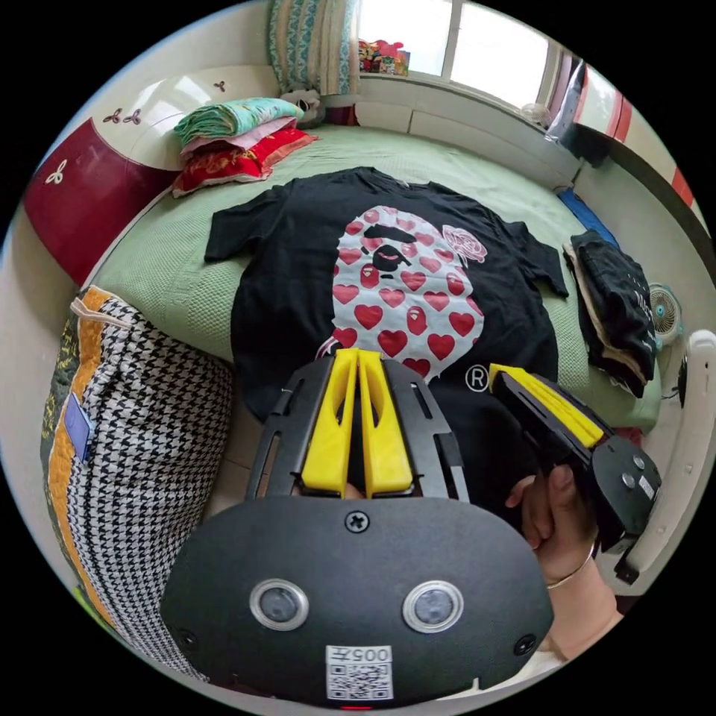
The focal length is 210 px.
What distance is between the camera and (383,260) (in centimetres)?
28.3

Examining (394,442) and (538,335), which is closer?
(394,442)

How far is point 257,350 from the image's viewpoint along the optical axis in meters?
0.26

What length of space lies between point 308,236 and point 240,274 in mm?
120

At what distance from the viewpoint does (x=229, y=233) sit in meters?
0.30

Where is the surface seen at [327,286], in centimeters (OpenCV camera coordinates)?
(-4.4, -10.3, 26.6)

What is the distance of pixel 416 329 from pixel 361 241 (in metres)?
0.16

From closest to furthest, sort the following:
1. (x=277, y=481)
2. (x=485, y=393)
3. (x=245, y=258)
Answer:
(x=277, y=481), (x=485, y=393), (x=245, y=258)

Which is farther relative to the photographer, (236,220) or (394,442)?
(236,220)

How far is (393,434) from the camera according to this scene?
0.254ft

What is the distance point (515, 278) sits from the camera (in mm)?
296

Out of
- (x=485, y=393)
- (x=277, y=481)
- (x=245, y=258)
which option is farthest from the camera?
(x=245, y=258)

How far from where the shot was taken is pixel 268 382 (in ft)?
0.84

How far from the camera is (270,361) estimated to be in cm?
26.0

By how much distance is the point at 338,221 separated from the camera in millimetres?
297

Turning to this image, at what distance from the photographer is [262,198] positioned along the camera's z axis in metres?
0.32

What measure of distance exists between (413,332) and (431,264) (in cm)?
12.3

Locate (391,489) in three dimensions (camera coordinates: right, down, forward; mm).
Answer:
(11, 42, 62)

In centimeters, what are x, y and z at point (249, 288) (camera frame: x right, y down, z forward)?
(-15.6, -10.7, 26.2)

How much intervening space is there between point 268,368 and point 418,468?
24.0 cm

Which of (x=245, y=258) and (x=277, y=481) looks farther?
(x=245, y=258)

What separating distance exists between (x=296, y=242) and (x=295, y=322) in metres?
0.14

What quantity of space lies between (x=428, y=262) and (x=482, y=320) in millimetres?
118
